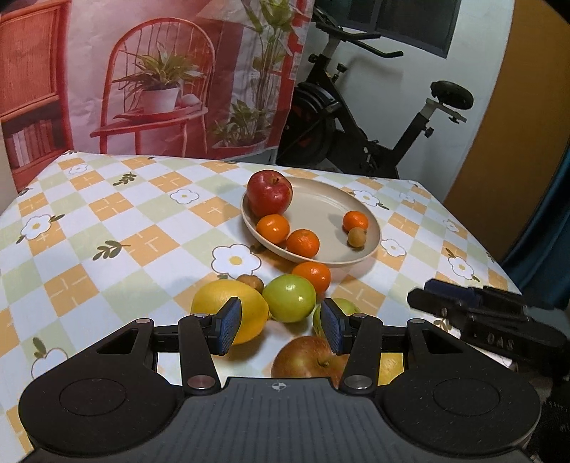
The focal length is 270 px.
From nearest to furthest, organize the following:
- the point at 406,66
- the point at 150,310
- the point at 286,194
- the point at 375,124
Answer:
the point at 150,310, the point at 286,194, the point at 406,66, the point at 375,124

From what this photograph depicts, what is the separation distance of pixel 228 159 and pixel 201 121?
0.887ft

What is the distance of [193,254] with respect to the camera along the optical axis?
0.293 m

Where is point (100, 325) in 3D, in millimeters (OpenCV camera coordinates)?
(-166, 78, 198)

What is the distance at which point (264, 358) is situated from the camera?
0.217 meters

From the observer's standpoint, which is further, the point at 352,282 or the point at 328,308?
the point at 352,282

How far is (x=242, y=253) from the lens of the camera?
0.311 metres

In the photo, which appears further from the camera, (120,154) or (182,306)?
(120,154)

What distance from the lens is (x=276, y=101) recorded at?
1160 mm

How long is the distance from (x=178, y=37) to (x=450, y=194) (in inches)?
41.45

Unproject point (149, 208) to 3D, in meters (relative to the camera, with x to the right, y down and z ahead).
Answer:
(-0.181, -0.045, 0.339)

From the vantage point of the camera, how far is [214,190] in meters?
0.407

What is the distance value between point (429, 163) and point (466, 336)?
1420 millimetres

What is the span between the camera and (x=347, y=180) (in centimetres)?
53.7

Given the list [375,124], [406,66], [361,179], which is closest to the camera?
[361,179]

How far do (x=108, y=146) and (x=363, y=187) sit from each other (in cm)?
75.6

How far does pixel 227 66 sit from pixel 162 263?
900mm

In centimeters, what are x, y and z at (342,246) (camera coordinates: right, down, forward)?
(8.4, 0.8, 35.0)

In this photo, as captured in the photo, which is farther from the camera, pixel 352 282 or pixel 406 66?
pixel 406 66

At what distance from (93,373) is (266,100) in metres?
1.262

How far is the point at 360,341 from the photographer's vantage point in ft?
0.269

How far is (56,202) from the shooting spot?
0.304 metres

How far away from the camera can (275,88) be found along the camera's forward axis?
110.3 cm
